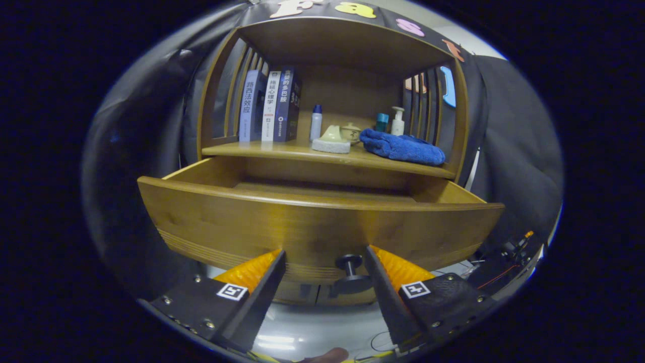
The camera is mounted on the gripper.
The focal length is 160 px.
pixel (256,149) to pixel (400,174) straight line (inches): 15.1
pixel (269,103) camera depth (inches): 14.6
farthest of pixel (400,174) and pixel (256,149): pixel (400,174)
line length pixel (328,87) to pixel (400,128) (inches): 12.2
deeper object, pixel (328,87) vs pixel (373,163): pixel (328,87)
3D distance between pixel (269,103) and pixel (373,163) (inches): 13.1
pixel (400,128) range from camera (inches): 19.6
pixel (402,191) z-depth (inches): 17.8
